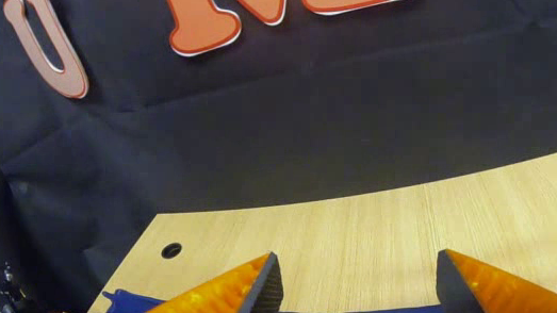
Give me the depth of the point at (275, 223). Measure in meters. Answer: About 0.714 m
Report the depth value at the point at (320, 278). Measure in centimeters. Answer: About 54.2 cm
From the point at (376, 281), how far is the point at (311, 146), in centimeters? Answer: About 28.5 cm
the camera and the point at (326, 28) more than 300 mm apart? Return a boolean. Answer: True
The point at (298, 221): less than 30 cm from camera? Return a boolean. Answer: False
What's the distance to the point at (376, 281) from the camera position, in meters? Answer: About 0.490 m
